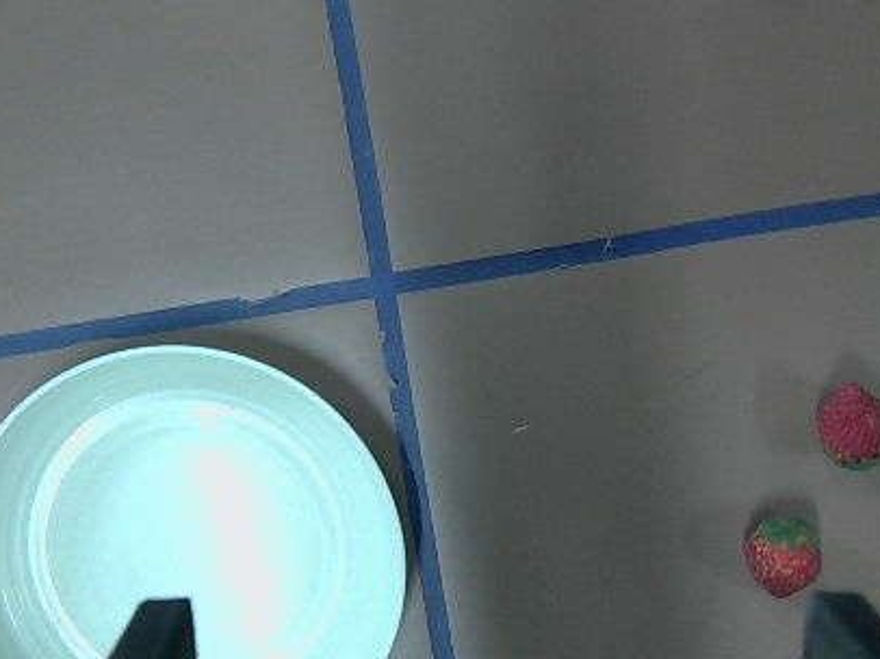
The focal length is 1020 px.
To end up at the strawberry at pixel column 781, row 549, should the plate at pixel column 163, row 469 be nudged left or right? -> Right
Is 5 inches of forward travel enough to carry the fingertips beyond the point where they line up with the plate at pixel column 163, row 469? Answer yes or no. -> No
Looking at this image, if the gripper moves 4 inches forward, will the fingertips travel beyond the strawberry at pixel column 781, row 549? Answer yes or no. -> No
